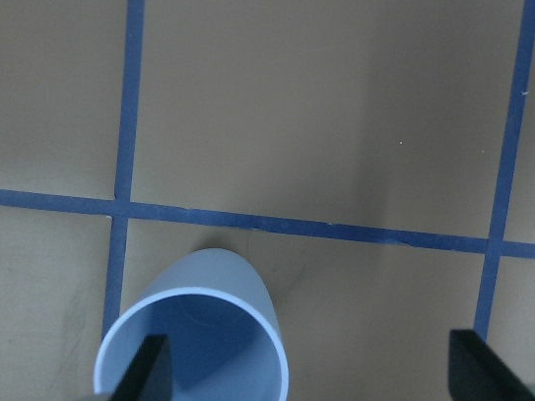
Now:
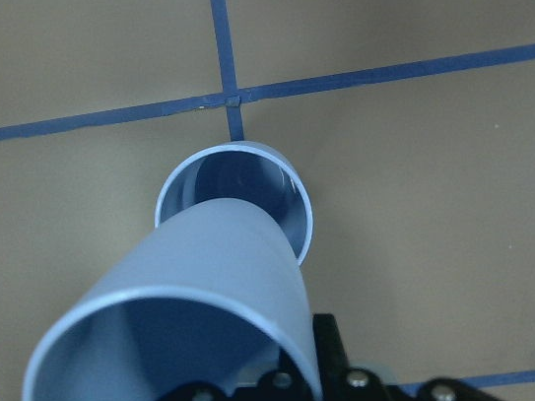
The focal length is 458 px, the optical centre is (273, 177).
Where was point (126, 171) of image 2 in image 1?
out of view
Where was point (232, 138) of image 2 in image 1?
out of view
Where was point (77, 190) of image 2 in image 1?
out of view
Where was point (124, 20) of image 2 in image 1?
out of view
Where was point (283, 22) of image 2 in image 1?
out of view
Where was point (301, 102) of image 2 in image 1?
out of view
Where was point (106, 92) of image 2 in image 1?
out of view
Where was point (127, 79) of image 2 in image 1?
out of view
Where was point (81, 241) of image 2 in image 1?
out of view
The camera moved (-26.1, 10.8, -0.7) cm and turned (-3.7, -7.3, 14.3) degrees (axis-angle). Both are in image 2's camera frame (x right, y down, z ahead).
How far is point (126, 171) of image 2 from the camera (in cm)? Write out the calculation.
Same point in image 1: out of view, so can't triangulate
Estimated depth: about 33.2 cm
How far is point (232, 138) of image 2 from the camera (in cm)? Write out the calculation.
Same point in image 1: out of view, so can't triangulate
Estimated depth: about 32.3 cm
